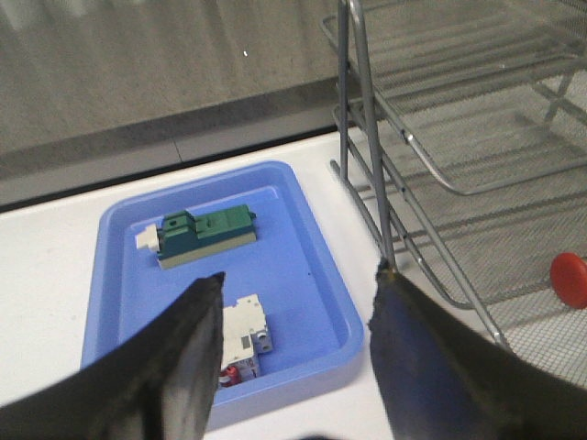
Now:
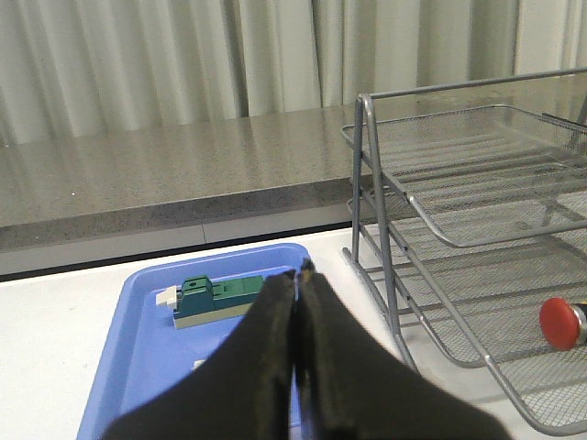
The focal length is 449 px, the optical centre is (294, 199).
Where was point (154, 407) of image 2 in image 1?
on the gripper
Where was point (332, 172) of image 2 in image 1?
[313, 70]
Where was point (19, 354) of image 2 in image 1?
[3, 307]
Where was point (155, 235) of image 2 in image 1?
[124, 158]
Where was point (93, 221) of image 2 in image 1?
[51, 150]
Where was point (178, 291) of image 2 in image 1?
[158, 230]
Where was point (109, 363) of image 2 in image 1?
[97, 320]
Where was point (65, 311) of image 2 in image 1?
[43, 252]
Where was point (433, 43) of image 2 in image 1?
out of view
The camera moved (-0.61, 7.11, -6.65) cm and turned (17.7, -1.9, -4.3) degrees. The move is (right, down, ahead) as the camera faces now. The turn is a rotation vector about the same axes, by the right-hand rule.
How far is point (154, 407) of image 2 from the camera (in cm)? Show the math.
Same point in image 1: it moves with the camera, so can't triangulate
Depth ≈ 6.3 cm
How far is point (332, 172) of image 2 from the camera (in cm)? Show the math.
Same point in image 1: (313, 70)
Lens distortion: small
With the camera's turn undone = (313, 70) rotated by (-17.7, 1.9, 4.3) degrees = (331, 214)
Parallax in y = 214 - 172 = 42 px
Pixels from centre = 214 - 199 = 15 px
Depth = (focal length * move down - pixels from centre * move ahead) / parallax = (449 * 7.11 - 15 * (-6.65)) / 42 = (3192.39 - (-99.75)) / 42 = 3292.14 / 42 = 78.4 cm
